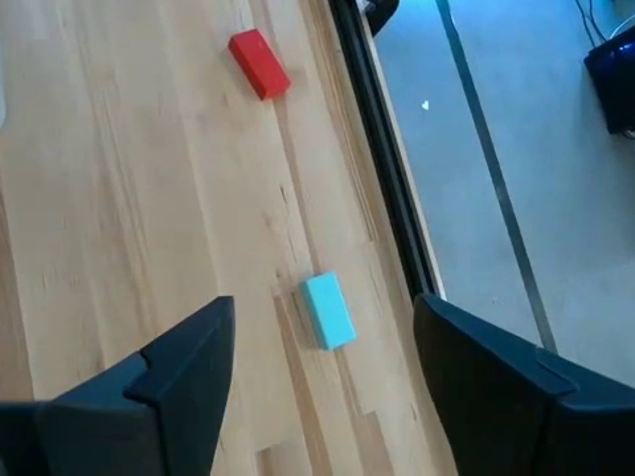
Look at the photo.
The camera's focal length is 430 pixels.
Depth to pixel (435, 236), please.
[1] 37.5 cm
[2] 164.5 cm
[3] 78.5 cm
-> [2]
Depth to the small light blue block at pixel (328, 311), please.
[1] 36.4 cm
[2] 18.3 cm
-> [1]
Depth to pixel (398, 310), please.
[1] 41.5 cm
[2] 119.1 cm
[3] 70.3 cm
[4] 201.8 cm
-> [1]
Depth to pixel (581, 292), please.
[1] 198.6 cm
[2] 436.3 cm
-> [1]
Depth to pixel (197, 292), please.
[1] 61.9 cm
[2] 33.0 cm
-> [2]
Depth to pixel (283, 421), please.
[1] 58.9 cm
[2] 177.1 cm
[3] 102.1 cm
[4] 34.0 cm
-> [4]
